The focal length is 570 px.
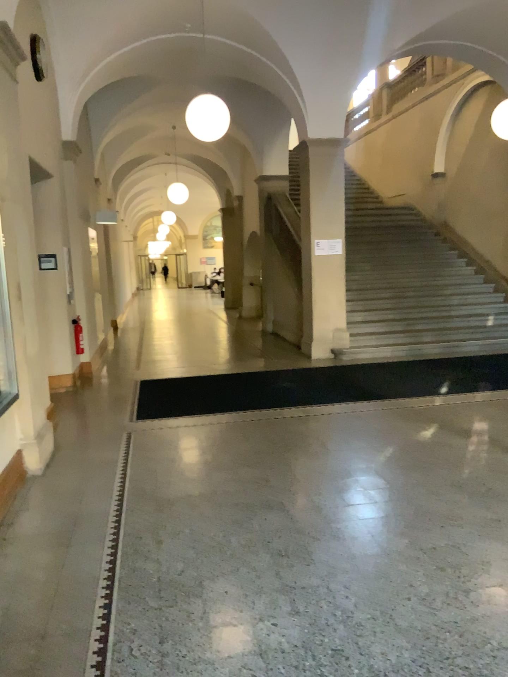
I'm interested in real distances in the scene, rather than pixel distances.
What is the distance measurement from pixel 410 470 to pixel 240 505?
1.30 meters

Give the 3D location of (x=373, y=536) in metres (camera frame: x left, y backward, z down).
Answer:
(-0.67, -3.16, 1.15)

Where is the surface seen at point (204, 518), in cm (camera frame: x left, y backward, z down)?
(30, -346, 115)

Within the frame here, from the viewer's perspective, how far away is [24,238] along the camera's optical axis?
4250mm

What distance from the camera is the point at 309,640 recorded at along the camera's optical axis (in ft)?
7.67

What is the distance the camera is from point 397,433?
16.3 ft

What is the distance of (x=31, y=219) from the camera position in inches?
177

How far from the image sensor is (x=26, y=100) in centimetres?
441

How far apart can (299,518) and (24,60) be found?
395 cm

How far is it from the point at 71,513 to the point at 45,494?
0.42m

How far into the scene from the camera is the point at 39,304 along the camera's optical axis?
187 inches

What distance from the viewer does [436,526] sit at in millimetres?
3264

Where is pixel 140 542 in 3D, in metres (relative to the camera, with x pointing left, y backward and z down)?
(0.63, -3.19, 1.19)

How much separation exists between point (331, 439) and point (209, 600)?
8.20ft

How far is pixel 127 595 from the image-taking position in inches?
106

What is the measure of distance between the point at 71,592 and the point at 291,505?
4.71 feet

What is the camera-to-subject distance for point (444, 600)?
2.57m
